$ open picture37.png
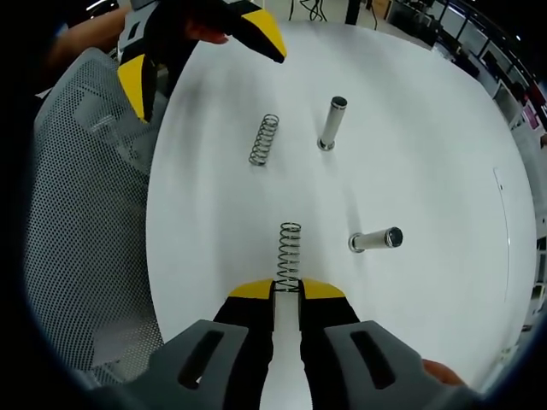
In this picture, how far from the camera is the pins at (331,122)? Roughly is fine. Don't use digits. Thirteen centimetres.
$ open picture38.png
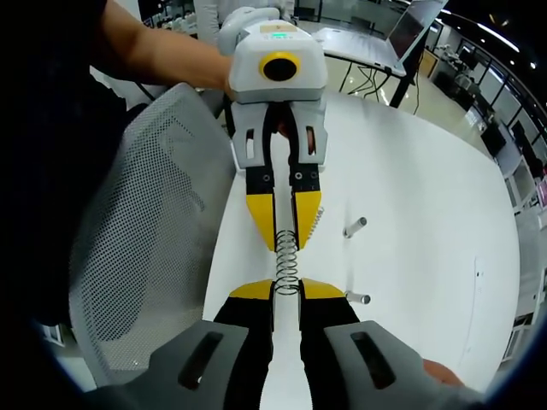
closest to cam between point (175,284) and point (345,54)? Point (175,284).
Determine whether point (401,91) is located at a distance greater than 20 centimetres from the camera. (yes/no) Yes.
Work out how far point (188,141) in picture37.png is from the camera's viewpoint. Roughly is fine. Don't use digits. Seventeen centimetres.
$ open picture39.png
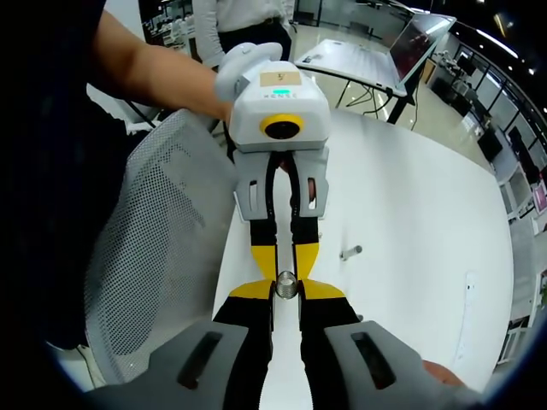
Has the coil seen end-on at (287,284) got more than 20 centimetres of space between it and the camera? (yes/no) No.
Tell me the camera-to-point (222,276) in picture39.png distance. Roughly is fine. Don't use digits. Twenty-six centimetres.
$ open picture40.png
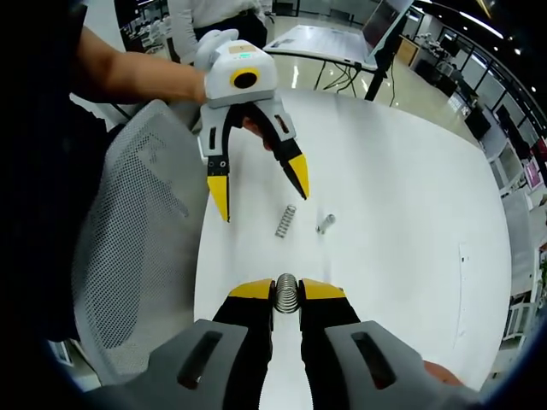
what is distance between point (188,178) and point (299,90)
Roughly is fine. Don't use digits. Thirty-eight centimetres.
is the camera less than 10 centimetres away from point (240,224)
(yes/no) No.
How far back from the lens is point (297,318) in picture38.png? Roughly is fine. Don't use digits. Twenty-one centimetres.
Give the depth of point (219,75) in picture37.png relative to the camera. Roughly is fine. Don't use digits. Twenty-one centimetres.
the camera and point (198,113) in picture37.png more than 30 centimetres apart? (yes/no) No.
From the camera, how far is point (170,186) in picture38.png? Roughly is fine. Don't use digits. Twenty-two centimetres.
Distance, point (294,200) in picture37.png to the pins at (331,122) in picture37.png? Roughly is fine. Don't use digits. Seven centimetres.
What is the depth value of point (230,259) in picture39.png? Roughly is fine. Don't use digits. Twenty-seven centimetres.
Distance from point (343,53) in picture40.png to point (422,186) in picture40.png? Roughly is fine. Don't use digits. Thirty-six centimetres.
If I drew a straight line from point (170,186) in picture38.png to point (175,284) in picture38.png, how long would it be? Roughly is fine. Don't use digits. Fifteen centimetres.
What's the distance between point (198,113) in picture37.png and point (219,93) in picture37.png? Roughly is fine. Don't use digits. Four centimetres.
